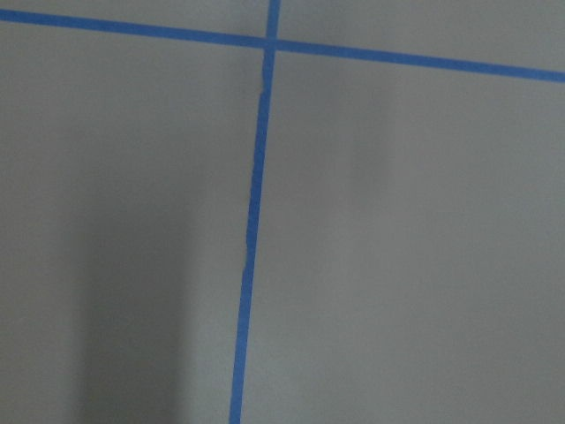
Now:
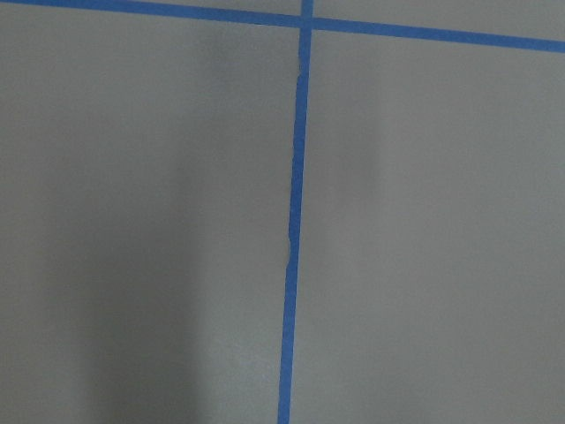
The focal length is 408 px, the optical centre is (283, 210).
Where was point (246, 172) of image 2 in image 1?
[209, 181]
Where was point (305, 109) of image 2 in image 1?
[267, 124]
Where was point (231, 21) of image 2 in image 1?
[200, 41]
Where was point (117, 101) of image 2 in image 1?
[92, 111]
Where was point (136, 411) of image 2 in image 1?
[97, 400]
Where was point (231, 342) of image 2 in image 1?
[188, 339]
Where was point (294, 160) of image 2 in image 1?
[254, 171]
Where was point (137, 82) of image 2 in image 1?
[111, 94]
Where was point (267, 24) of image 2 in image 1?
[233, 44]
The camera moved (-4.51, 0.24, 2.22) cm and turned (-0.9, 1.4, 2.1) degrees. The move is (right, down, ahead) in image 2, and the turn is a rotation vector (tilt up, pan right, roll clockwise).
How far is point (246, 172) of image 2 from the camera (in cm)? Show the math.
Match in image 1: (209, 181)
Lens distortion: small
Without the rotation = (209, 181) rotated by (0.9, -1.4, -2.1) degrees = (197, 177)
Shift in x = 197 − 246 = -49 px
Pixels from centre = 197 − 283 = -86 px
Depth = (focal length × move right − pixels from centre × move ahead) ÷ shift = (408 × (-4.51) − (-86) × 2.22) ÷ (-49) = (-1840.08 − (-190.92)) ÷ (-49) = -1649.16 ÷ (-49) = 33.7 cm
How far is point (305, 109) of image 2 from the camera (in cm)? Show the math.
Match in image 1: (267, 124)
Lens distortion: small
Without the rotation = (267, 124) rotated by (0.9, -1.4, -2.1) degrees = (254, 118)
Shift in x = 254 − 305 = -51 px
Pixels from centre = 254 − 283 = -29 px
Depth = (focal length × move right − pixels from centre × move ahead) ÷ shift = (408 × (-4.51) − (-29) × 2.22) ÷ (-51) = (-1840.08 − (-64.38)) ÷ (-51) = -1775.7 ÷ (-51) = 34.8 cm
